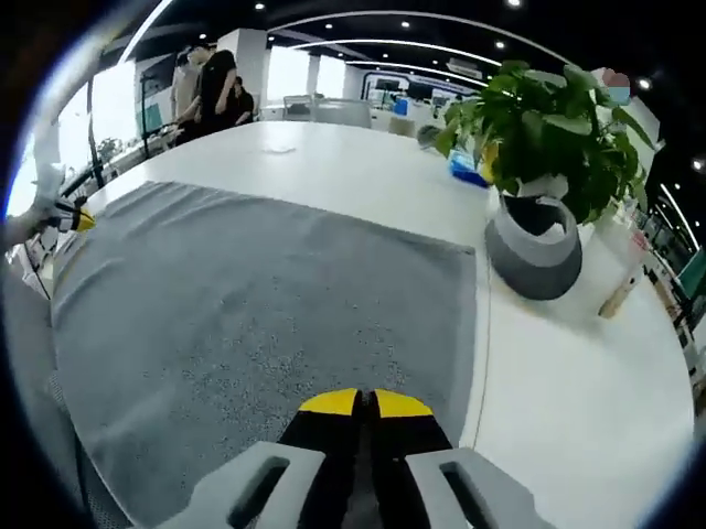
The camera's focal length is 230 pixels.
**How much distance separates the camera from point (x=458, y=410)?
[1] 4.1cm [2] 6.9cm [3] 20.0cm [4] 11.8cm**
[4] 11.8cm

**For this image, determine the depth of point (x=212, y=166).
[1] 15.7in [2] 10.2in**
[1] 15.7in

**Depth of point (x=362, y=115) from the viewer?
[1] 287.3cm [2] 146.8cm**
[2] 146.8cm

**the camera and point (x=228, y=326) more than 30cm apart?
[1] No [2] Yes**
[1] No

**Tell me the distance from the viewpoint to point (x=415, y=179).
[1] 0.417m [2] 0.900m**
[1] 0.417m

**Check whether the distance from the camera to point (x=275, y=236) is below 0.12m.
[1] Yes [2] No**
[2] No

